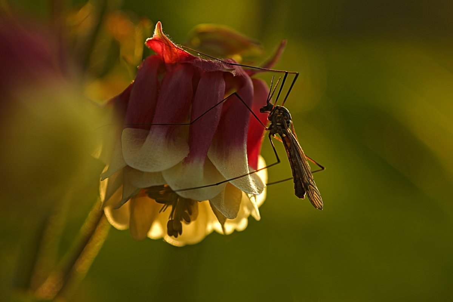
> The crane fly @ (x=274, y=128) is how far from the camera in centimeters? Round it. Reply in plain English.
The crane fly @ (x=274, y=128) sits 16 cm from the camera.
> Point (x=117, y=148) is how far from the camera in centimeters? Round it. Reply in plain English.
Point (x=117, y=148) sits 13 cm from the camera.
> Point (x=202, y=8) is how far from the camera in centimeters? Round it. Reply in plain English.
Point (x=202, y=8) sits 20 cm from the camera.
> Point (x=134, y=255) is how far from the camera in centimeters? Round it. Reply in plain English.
Point (x=134, y=255) sits 18 cm from the camera.
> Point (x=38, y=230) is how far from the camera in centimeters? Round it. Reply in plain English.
Point (x=38, y=230) sits 14 cm from the camera.
